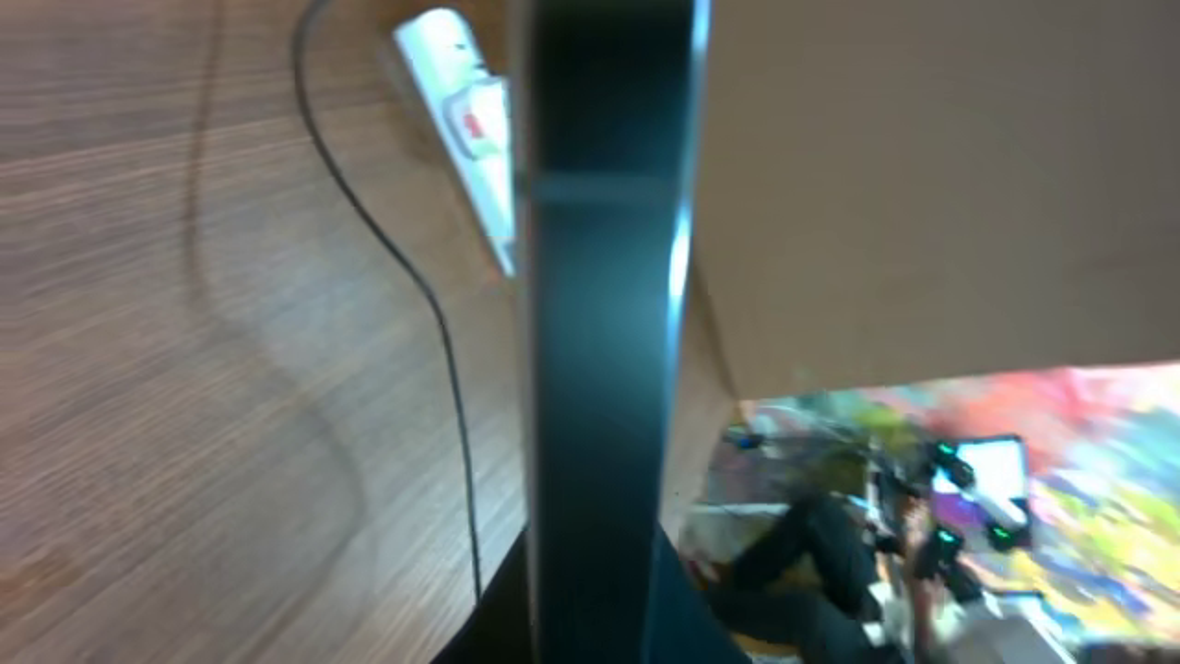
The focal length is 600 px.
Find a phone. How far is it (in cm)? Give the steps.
Location: (600, 332)
Opposite edges: (532, 325), (677, 335)
Size in the image = √((677 − 532)² + (335 − 325)²) = 145 px
Real size ≈ 1.2 cm
Distance = focal length × real size / size in the image = 600 × 1.2 / 145 = 5.0 cm
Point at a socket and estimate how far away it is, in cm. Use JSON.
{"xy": [460, 128], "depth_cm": 43.2}
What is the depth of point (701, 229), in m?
0.85
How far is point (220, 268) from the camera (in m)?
0.30
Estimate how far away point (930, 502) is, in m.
2.18
